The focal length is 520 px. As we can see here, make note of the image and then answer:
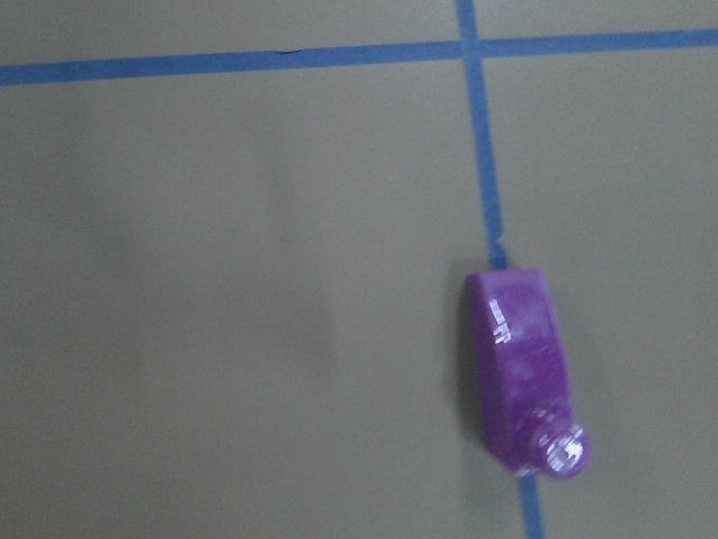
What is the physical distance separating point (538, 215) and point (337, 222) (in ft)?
0.347

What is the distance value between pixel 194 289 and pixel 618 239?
222 millimetres

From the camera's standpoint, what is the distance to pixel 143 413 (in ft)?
0.842

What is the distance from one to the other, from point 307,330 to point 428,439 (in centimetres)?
8.3

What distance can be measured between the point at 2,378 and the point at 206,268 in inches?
4.35

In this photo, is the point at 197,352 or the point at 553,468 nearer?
the point at 553,468

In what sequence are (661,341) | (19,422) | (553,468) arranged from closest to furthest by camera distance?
(553,468)
(19,422)
(661,341)

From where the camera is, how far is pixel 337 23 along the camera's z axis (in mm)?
272

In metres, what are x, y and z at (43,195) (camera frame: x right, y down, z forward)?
(-0.155, -0.036, 0.258)

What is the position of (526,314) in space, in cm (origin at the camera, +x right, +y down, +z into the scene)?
(8.0, 2.1, 25.0)

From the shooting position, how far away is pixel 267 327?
263 millimetres

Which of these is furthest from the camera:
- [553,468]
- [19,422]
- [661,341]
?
[661,341]

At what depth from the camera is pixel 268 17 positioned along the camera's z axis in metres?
0.270

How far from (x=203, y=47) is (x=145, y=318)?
5.49 inches

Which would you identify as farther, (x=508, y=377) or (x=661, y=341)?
(x=661, y=341)

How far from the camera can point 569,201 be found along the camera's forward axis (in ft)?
0.912

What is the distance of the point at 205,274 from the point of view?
0.262 metres

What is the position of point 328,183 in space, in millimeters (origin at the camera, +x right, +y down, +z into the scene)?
(-16, -44, 269)

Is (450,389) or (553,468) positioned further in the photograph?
(450,389)

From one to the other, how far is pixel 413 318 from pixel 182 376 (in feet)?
0.389

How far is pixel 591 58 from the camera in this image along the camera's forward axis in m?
0.282

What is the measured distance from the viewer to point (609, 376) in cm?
27.5

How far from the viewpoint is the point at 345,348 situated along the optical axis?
265mm
